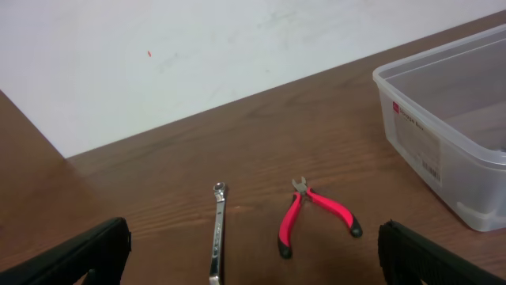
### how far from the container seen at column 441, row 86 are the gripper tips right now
346 millimetres

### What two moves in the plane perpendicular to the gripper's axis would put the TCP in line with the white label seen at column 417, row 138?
161 millimetres to the right and 35 millimetres down

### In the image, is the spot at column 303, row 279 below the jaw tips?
Yes

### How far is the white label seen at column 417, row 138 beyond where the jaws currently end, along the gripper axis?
158 millimetres

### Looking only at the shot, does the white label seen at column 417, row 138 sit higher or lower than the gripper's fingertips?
Higher

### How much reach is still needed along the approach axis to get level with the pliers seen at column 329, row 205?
155 millimetres

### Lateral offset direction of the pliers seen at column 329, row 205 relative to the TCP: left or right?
Right

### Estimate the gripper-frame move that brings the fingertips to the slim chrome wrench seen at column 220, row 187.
49 millimetres to the left, 148 millimetres down and 234 millimetres forward

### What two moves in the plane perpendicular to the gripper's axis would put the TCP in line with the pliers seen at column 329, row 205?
84 millimetres to the right and 116 millimetres down

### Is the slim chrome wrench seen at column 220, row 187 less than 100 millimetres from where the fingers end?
No

